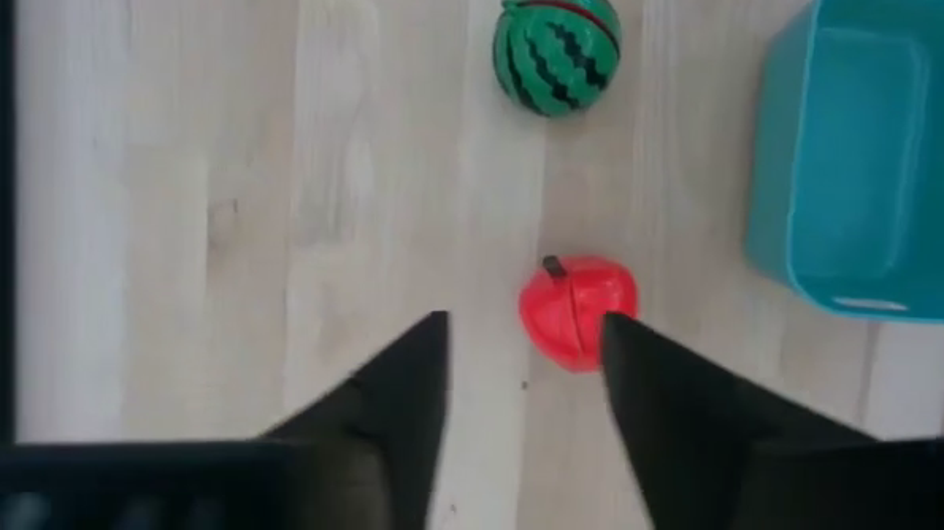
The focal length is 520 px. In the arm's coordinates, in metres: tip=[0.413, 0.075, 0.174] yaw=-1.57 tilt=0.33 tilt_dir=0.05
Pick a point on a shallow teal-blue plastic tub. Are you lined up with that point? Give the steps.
Shallow teal-blue plastic tub: pixel (865, 230)
Where the gripper would land: (509, 278)
Gap right in the image: about 0.192 m
Gap up in the image: about 0.024 m
Image right, in the arm's axes = (cos(yaw), sin(yaw)) = (cos(-1.57), sin(-1.57)) = (0.001, -1.000)
Image up, in the arm's axes = (-sin(yaw), cos(yaw)) = (1.000, 0.001)
Move = gap right * image right + gap up * image up = 0.192 * (0.001, -1.000) + 0.024 * (1.000, 0.001) = (0.024, -0.192) m
Goal = tip + move = (0.413, 0.075) + (0.024, -0.192) = (0.437, -0.117) m
Distance to move = sqrt(0.024^2 + (-0.192)^2) = 0.193 m
Lined up (within 0.02 m)? 0.193 >= 0.02, so no
